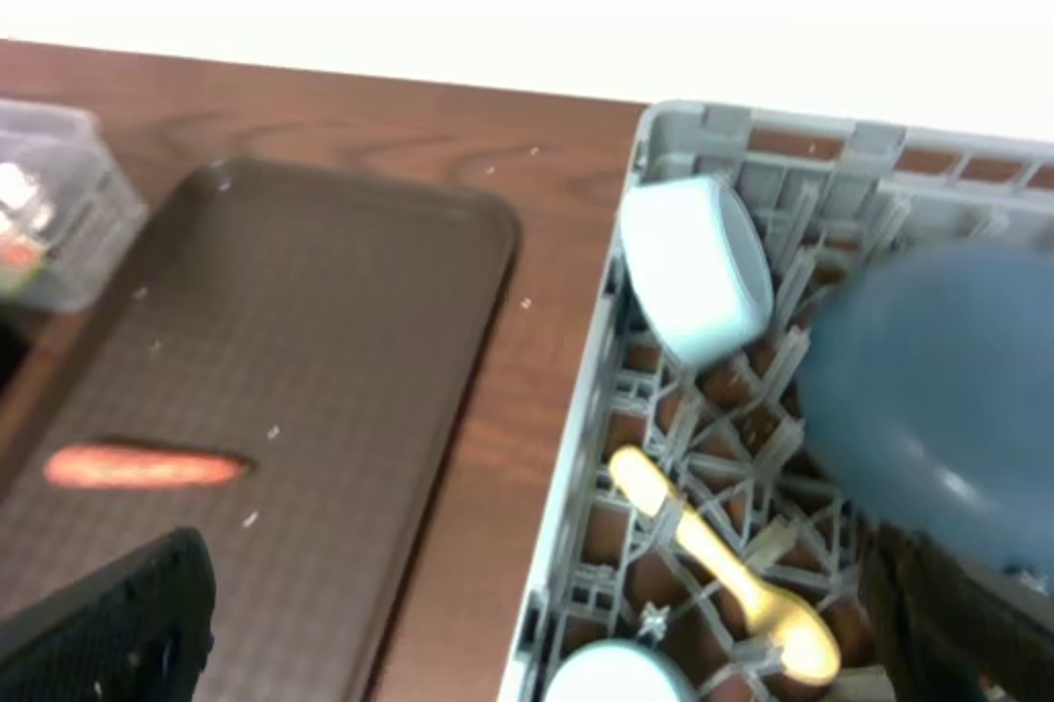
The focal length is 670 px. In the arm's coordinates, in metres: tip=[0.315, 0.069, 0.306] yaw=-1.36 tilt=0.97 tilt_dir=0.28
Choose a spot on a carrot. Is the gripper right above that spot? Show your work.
Carrot: at (88, 466)
Going straight down, the gripper lands at: (573, 684)
Error right in the picture ≈ -0.314 m
Error up in the picture ≈ 0.128 m
Picture right, in the arm's axes = (cos(yaw), sin(yaw)) = (cos(-1.36), sin(-1.36)) = (0.209, -0.978)
Picture up, in the arm's axes = (-sin(yaw), cos(yaw)) = (0.978, 0.209)
Move = error right × picture right + error up × picture up = -0.314 × (0.209, -0.978) + 0.128 × (0.978, 0.209) = (0.060, 0.334) m
New position = tip + move = (0.315, 0.069) + (0.060, 0.334) = (0.375, 0.403) m
Distance to move = √(0.060² + 0.334²) = 0.339 m
Lined up (within 0.02 m)? 0.339 ≥ 0.02, so no
